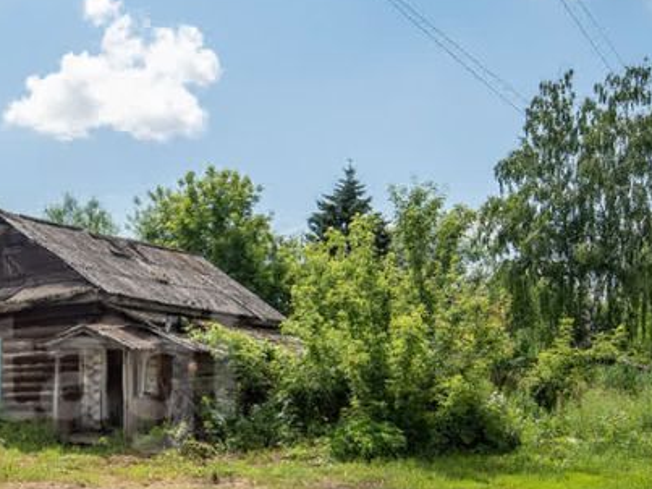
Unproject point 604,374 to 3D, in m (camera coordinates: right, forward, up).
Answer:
(6.29, 27.89, -3.04)

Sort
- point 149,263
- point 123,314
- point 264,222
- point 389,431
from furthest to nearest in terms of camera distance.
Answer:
1. point 264,222
2. point 149,263
3. point 123,314
4. point 389,431

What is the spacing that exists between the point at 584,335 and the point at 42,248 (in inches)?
732

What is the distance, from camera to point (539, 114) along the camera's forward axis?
3521 cm

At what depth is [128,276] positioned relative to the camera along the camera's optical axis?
2263cm

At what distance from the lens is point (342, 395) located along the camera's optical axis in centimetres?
1902

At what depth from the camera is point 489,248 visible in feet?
114

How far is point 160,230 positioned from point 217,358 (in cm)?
2461

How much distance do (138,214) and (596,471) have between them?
119 ft

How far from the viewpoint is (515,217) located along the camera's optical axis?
34197 millimetres

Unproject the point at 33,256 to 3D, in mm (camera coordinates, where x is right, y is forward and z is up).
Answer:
(-6017, 21693, -273)

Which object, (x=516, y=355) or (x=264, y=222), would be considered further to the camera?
(x=264, y=222)

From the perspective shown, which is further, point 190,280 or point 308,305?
point 190,280

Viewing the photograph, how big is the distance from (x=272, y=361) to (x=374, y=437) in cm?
295

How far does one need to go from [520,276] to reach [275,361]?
1607 centimetres

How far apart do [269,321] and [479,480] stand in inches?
485

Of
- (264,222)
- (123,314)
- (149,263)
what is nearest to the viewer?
(123,314)

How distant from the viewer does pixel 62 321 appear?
20837mm

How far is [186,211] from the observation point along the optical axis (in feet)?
141

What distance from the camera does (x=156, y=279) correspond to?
78.4ft

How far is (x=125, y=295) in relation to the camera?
20.8 meters

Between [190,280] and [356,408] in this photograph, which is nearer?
[356,408]

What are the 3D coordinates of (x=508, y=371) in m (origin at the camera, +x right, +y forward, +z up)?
(3.12, 20.88, -2.27)
